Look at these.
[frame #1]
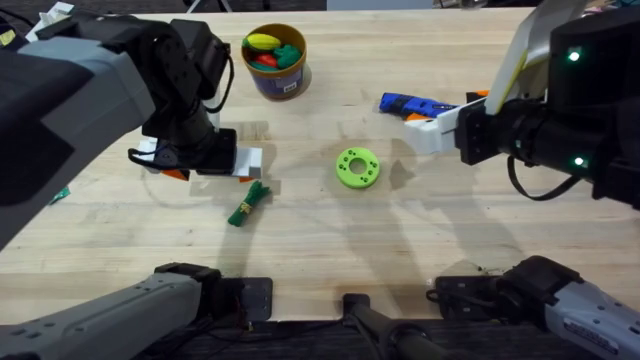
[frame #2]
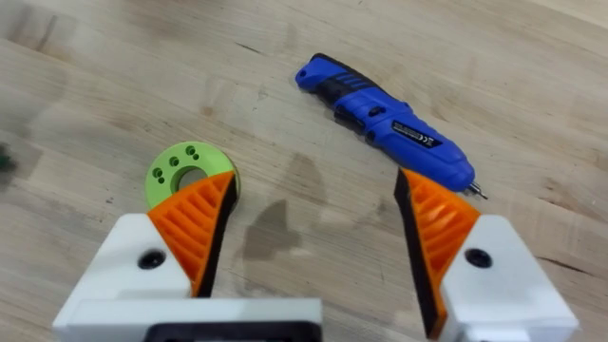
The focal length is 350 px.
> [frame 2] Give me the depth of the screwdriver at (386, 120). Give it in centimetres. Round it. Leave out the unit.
30
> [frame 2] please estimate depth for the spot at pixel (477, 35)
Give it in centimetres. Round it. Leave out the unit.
36
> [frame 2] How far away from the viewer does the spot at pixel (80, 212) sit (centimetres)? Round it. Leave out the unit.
32
